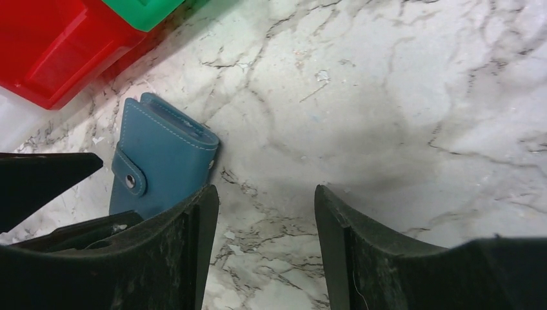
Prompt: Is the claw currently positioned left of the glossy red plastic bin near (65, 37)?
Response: no

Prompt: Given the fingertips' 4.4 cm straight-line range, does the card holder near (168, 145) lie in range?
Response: no

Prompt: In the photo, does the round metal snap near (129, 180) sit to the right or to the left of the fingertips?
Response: left

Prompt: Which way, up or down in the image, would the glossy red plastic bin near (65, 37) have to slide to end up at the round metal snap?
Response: down

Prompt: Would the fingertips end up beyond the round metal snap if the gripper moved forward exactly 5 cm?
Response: yes

